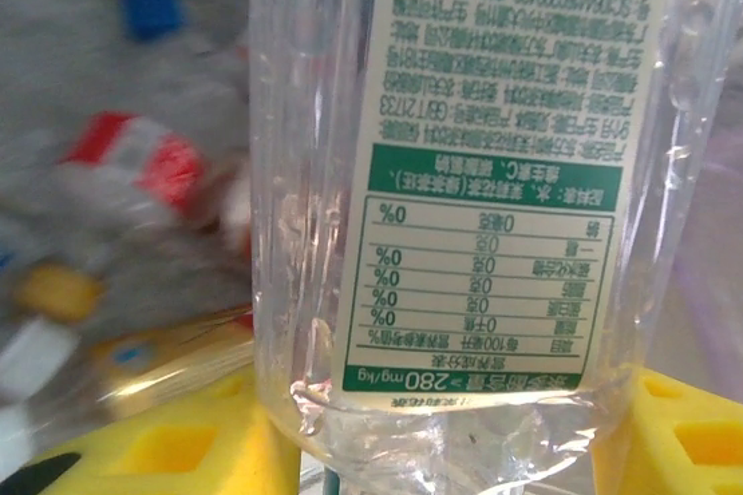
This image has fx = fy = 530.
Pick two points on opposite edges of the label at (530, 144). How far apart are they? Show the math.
True span ~ 3.0 cm
Endpoints: (360, 125), (635, 157)
Span in the image = sqrt((635 - 360)**2 + (157 - 125)**2) = 277 px
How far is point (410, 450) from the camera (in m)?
0.064
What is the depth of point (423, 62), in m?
0.053
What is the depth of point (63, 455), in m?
0.059
